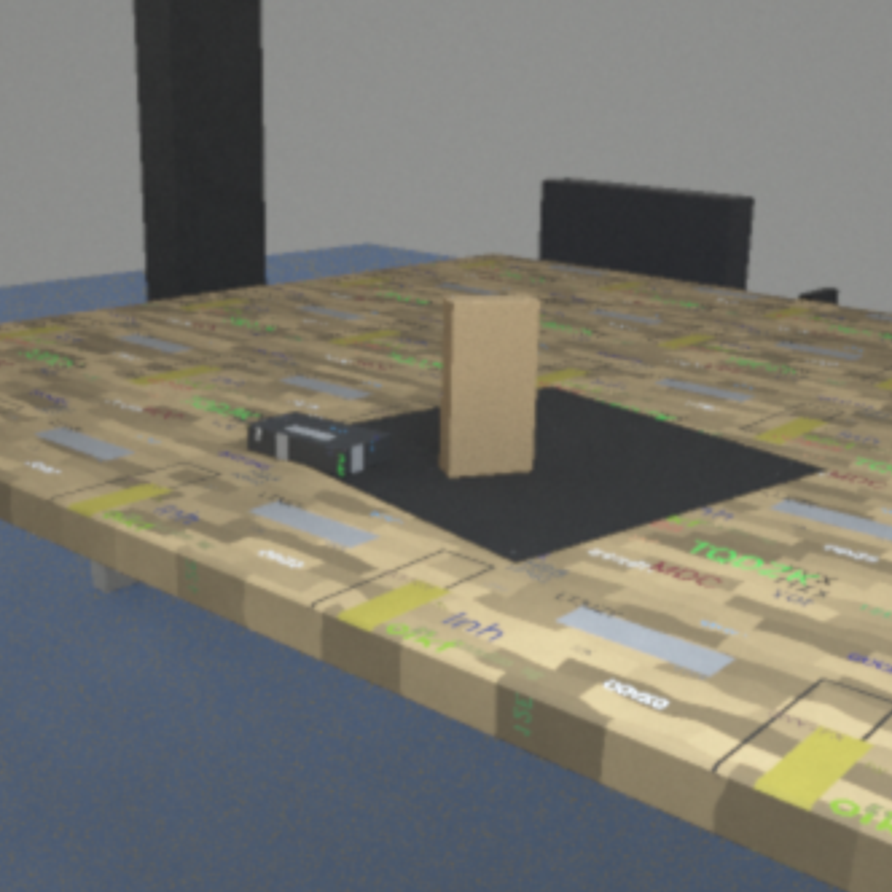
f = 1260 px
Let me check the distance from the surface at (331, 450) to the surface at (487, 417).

10 cm

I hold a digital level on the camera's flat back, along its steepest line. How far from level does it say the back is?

73 deg

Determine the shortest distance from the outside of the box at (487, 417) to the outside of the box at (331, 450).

3 cm

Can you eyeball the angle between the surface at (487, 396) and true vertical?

0 deg

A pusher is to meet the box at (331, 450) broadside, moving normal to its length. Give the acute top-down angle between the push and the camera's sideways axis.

53 deg

